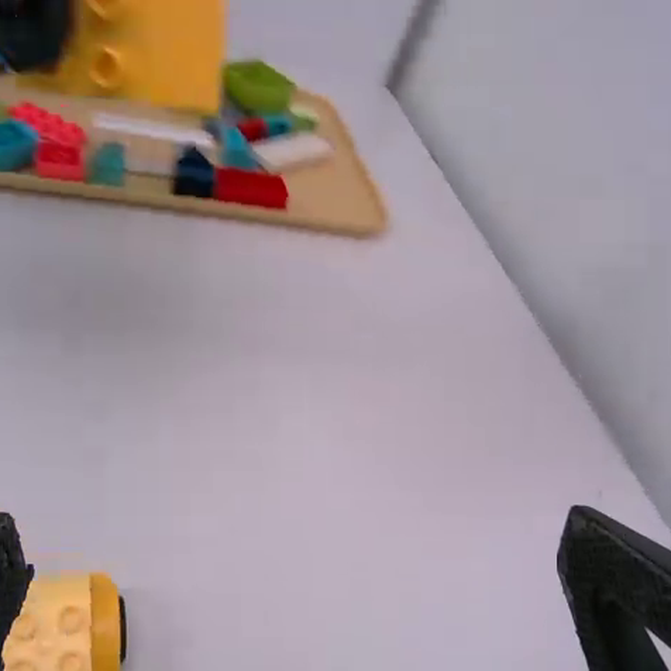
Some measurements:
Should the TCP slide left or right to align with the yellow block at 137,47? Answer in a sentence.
Compared with the jaws, the yellow block at 137,47 is off to the left.

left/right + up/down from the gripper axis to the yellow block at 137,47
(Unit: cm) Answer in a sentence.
The sideways and vertical offset from the gripper's axis to the yellow block at 137,47 is 3.9 cm to the left and 7.9 cm up.

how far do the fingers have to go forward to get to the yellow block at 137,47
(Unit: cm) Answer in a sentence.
The fingertips would draw level with the yellow block at 137,47 after a forward move of 8.8 cm.

